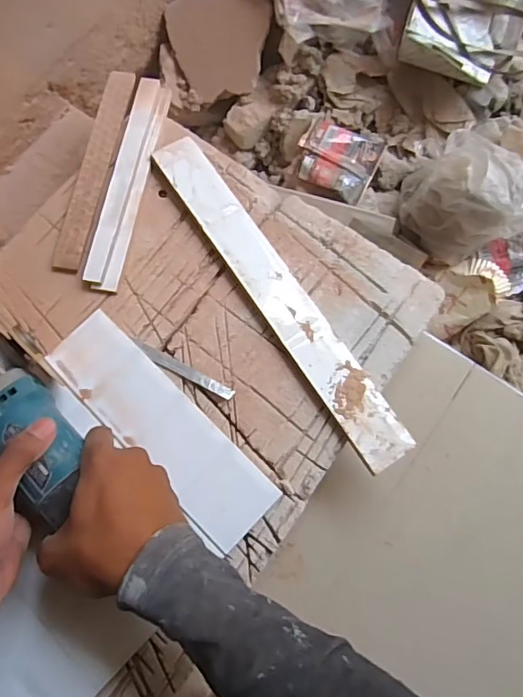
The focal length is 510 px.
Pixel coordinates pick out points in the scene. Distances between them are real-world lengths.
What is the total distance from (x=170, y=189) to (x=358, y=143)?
282 mm

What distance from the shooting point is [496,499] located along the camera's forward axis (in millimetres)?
520

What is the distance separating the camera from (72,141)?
0.653 m

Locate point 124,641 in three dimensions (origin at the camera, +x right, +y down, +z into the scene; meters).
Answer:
(-0.113, 0.243, 0.420)

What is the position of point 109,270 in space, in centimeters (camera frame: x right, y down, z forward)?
(-15.2, -7.8, 51.0)

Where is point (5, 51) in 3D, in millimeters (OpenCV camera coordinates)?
(-277, -322, 551)

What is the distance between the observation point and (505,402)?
53.8cm

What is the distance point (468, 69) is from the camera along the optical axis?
1.997ft

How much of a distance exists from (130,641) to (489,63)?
735 mm

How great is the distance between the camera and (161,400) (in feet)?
1.549

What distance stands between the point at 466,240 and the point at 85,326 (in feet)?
1.455

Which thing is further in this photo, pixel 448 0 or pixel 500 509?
pixel 448 0

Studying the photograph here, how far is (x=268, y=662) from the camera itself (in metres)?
0.289

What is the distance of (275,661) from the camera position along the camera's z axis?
0.290m

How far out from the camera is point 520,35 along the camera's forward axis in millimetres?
639

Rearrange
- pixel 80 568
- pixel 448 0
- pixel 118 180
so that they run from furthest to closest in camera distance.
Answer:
1. pixel 448 0
2. pixel 118 180
3. pixel 80 568

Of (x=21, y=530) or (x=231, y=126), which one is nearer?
(x=21, y=530)

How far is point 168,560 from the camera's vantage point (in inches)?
12.42

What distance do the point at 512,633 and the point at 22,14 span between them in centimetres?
79.9

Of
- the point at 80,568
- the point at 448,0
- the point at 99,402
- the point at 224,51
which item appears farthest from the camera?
the point at 224,51

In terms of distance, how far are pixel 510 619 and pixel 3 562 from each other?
0.454 meters

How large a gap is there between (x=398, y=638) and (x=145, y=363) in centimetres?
35.5

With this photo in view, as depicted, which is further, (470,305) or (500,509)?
(470,305)
